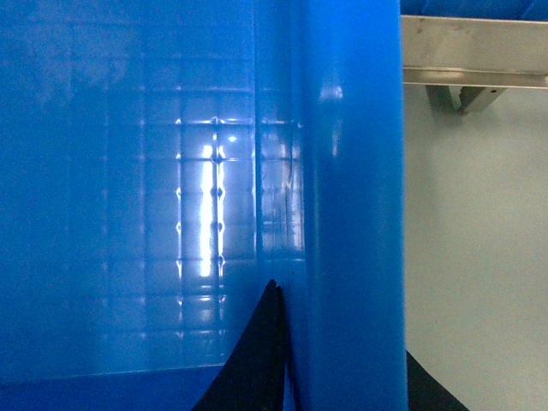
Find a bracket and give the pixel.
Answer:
(471, 64)

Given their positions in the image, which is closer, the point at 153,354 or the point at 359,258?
the point at 359,258

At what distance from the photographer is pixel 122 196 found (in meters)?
0.21

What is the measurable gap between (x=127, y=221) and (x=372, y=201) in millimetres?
185

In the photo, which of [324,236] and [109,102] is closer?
[324,236]

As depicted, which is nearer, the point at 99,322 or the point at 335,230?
the point at 335,230

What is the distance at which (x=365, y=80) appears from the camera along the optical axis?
60 mm

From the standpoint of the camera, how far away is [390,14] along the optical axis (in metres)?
0.06

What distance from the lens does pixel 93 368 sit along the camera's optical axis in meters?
0.20

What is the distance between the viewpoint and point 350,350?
0.06 metres

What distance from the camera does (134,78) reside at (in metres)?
0.21

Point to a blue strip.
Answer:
(471, 6)

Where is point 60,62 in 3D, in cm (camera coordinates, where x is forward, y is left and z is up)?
(20.8, 13.3, 9.1)

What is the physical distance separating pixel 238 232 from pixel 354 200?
160mm

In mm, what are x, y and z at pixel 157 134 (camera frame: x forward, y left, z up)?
(212, 75, 48)

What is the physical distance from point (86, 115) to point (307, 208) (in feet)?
0.66

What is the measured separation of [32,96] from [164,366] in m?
0.18

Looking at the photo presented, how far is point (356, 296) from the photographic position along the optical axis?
0.198 ft

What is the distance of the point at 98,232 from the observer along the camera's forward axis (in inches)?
8.15
